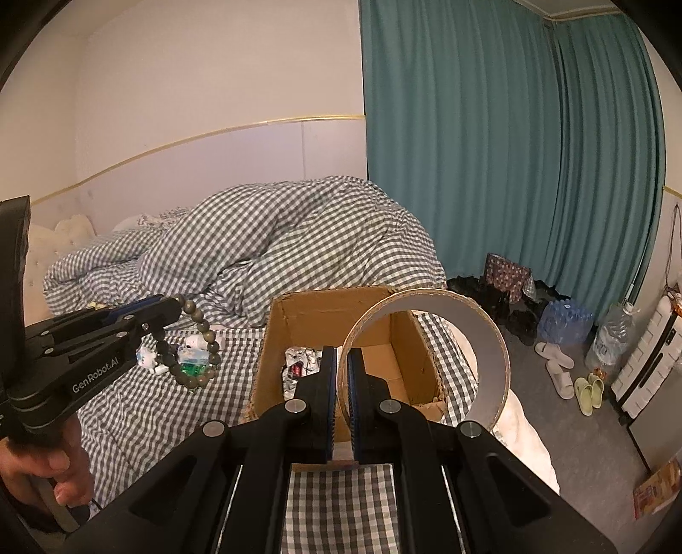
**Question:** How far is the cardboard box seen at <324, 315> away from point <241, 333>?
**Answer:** Around 0.253m, point to point.

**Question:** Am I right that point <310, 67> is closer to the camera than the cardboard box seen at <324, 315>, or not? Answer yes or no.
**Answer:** No.

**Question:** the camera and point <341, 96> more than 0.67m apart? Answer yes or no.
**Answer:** Yes.

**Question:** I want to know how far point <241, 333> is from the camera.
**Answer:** Around 0.618m.

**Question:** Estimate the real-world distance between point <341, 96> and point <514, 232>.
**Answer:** That's roughly 1.521m.

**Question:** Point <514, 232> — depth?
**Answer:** 1.646m.

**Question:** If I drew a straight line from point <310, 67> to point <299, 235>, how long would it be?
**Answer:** Roughly 1.082m.

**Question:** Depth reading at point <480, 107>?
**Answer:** 1.181m.

